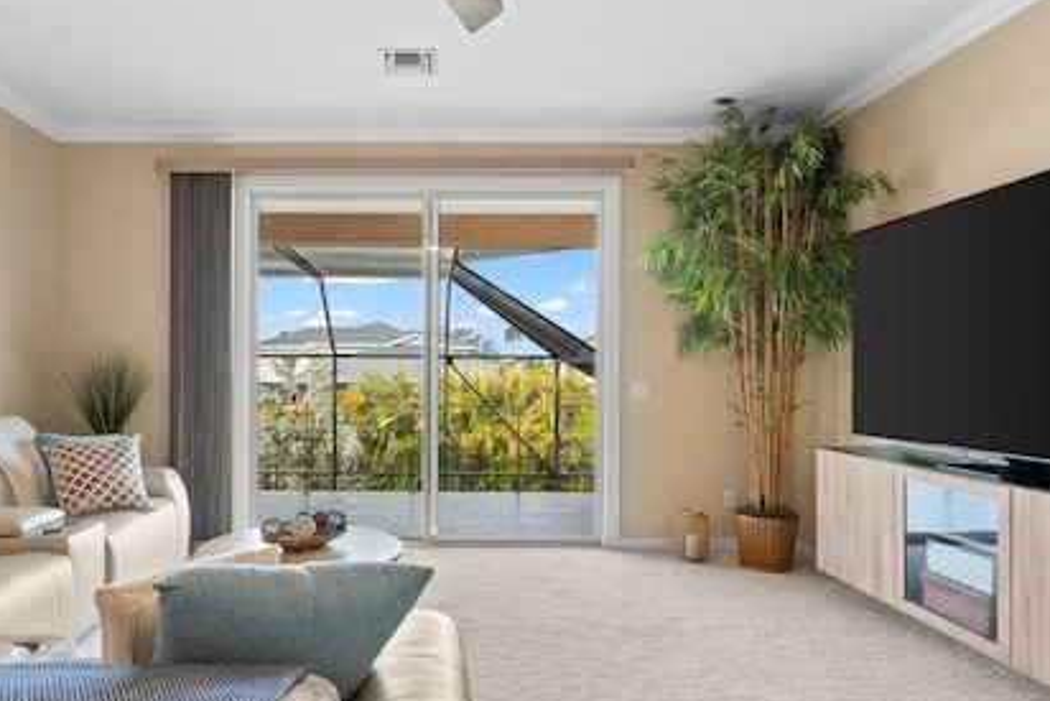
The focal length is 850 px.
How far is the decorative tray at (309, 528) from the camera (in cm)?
316.6
